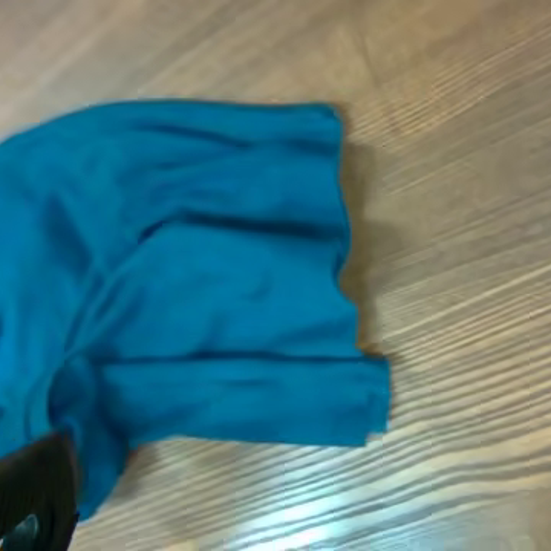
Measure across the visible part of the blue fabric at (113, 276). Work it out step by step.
Real span ≈ 28.9 cm
Edges: (71, 114), (157, 440)
Span in the image = √((157 − 71)² + (440 − 114)²) = 337 px
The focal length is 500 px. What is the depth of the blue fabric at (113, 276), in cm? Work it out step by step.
Distance from the camera = focal length × real span / span in the image = 500 × 28.9 / 337 = 42.9 cm
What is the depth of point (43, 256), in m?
0.435
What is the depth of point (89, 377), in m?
0.419
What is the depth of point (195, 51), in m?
0.392
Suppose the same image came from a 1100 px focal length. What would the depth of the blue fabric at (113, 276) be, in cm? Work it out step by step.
Distance from the camera = focal length × real span / span in the image = 1100 × 28.9 / 337 = 94.3 cm
